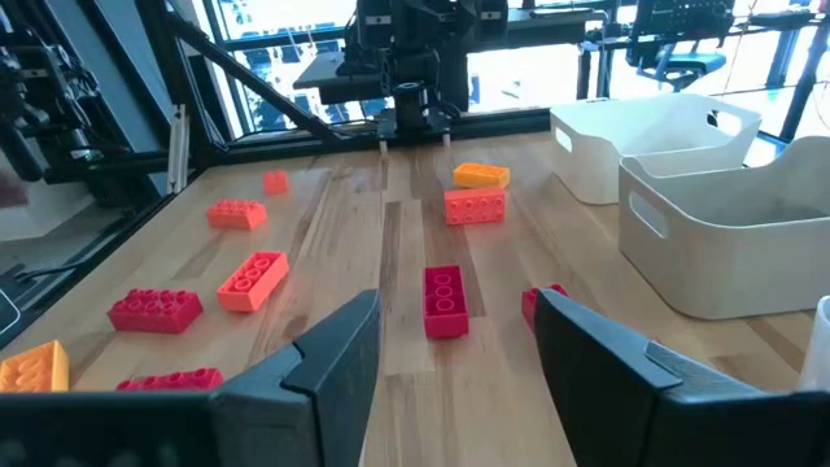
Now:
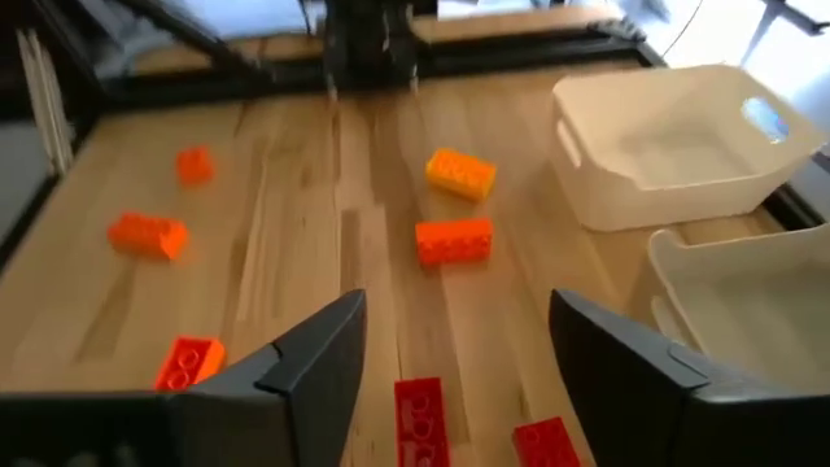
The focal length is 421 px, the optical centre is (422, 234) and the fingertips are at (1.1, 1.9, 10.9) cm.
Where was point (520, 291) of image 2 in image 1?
[530, 236]
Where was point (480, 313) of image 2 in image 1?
[495, 246]
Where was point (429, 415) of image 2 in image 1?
[451, 286]
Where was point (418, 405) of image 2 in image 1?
[442, 280]
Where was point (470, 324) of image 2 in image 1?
[486, 252]
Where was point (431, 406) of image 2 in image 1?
[452, 281]
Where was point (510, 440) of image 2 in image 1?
[519, 312]
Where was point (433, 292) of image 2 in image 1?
[457, 238]
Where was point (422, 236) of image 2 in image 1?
[449, 197]
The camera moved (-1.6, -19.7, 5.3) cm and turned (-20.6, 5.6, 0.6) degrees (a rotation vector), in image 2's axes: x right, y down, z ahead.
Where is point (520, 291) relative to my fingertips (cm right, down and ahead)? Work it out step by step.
Match in image 1: (530, 236)
Lens distortion: small
With the camera's turn undone = (530, 236) rotated by (20.6, -5.6, -0.6) degrees = (491, 79)
Parallax in y = 79 − 291 = -212 px
Pixels from centre = 79 − 234 = -155 px
Depth = (focal length × move down − pixels from centre × move ahead) ÷ parallax = (421 × (-19.7) − (-155) × 5.3) ÷ (-212) = (-8293.7 − (-821.5)) ÷ (-212) = -7472.2 ÷ (-212) = 35.2 cm
Right of the camera = (x − centre x) × depth ÷ focal length = (520 − 422) × 35.2 ÷ 421 = 8.2 cm
Down from the camera = (y − centre y) × depth ÷ focal length = (291 − 234) × 35.2 ÷ 421 = 4.8 cm
From the fingertips = (right, down, depth) − fingertips = (8.2, 4.8, 35.2) − (1.1, 1.9, 10.9) = (7.1, 2.9, 24.3) cm
Is that point where the fingertips would close? no
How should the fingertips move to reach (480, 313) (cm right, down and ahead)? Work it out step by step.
Match in image 1: (495, 246)
Lens distortion: small
With the camera's turn undone = (495, 246) rotated by (20.6, -5.6, -0.6) degrees = (455, 89)
Parallax in y = 89 − 313 = -224 px
Pixels from centre = 89 − 234 = -145 px
Depth = (focal length × move down − pixels from centre × move ahead) ÷ parallax = (421 × (-19.7) − (-145) × 5.3) ÷ (-224) = (-8293.7 − (-768.5)) ÷ (-224) = -7525.2 ÷ (-224) = 33.6 cm
Right of the camera = (x − centre x) × depth ÷ focal length = (480 − 422) × 33.6 ÷ 421 = 4.6 cm
Down from the camera = (y − centre y) × depth ÷ focal length = (313 − 234) × 33.6 ÷ 421 = 6.3 cm
From the fingertips = (right, down, depth) − fingertips = (4.6, 6.3, 33.6) − (1.1, 1.9, 10.9) = (3.5, 4.4, 22.7) cm
Is that point where the fingertips would close? no
